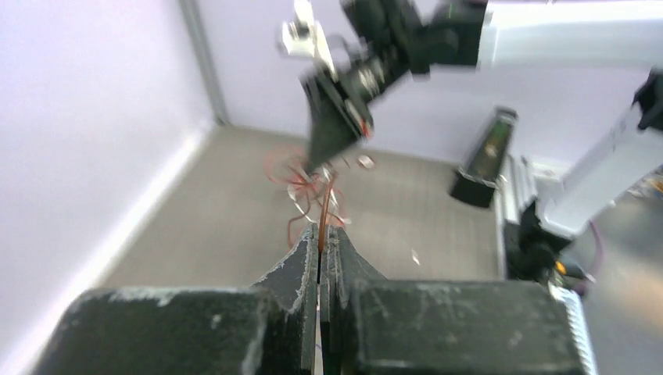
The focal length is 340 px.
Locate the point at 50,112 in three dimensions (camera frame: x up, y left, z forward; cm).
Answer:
(11.5, 42.8, 50.9)

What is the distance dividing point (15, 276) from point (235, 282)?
1.057 feet

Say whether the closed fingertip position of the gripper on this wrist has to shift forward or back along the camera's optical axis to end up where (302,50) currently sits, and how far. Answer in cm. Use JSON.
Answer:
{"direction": "forward", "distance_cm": 24.0}

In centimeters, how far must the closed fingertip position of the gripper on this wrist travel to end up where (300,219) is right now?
55.9

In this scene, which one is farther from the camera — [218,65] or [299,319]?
[218,65]

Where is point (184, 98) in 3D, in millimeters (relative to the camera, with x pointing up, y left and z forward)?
(214, 350, 804)

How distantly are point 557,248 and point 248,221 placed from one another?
55.4cm

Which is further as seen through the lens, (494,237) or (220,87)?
(220,87)

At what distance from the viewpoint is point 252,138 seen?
881mm

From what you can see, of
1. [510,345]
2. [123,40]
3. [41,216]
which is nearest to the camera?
[510,345]

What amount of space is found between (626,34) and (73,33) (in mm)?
712

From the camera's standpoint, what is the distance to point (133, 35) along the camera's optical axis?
0.63 metres

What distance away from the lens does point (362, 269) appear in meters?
0.09

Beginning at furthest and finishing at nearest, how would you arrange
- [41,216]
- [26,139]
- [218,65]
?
[218,65] → [41,216] → [26,139]

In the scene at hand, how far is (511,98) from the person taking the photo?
716 millimetres

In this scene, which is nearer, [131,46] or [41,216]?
[41,216]

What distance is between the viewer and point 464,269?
62.5 centimetres

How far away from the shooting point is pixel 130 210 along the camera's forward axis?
27.46 inches

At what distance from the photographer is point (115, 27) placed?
1.929ft

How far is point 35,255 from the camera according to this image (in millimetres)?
524

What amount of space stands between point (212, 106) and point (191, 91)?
0.10m

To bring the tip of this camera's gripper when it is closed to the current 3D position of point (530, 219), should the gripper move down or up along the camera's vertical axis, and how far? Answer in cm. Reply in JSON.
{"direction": "down", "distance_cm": 3.2}

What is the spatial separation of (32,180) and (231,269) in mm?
334

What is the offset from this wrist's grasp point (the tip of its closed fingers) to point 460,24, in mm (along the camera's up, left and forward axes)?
(187, -136, 196)

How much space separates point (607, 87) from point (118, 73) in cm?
92.7

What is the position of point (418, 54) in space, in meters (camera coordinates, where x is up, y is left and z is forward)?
(0.150, -0.097, 0.376)

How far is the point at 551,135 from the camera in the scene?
75.1 centimetres
